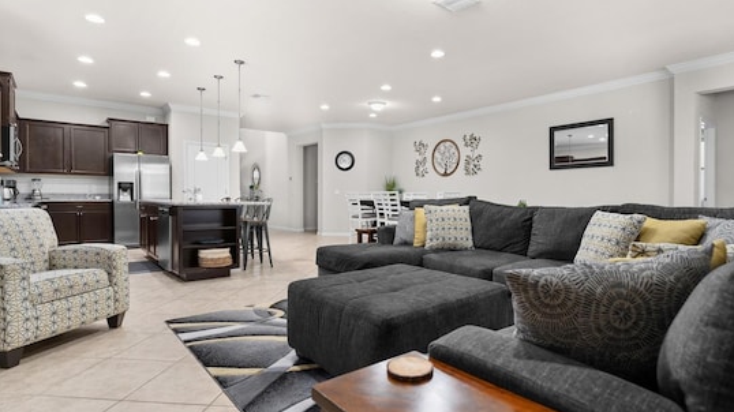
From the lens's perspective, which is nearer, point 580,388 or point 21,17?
point 580,388

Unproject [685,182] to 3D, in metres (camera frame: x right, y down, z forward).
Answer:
(3.86, -0.29, 4.75)

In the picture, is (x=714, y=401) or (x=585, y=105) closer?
(x=714, y=401)

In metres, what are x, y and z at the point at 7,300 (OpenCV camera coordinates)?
(-1.90, 0.50, 2.32)

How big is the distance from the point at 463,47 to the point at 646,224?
2693 mm

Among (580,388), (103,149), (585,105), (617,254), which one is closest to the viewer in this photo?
(580,388)

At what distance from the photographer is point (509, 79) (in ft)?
18.2

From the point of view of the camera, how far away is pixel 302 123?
30.5 ft

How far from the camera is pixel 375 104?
281 inches

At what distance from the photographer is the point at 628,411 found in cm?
71

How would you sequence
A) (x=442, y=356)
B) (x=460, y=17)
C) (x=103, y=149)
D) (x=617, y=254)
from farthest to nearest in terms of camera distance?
1. (x=103, y=149)
2. (x=460, y=17)
3. (x=617, y=254)
4. (x=442, y=356)

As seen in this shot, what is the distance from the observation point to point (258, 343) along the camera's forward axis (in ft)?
8.61

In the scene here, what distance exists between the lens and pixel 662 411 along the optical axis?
0.69m

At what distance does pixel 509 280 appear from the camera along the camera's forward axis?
3.11ft

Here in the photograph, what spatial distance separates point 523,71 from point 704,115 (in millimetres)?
2233

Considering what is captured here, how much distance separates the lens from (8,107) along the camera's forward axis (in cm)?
486

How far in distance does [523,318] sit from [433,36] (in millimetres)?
3645

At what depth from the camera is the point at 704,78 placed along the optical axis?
4.57 meters

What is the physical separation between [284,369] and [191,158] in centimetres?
619

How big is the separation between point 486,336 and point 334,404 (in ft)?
1.40

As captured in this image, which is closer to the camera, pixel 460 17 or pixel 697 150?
pixel 460 17

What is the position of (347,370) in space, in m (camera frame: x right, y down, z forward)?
(-0.09, 0.74, 1.89)

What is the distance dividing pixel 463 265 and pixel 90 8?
3.78m
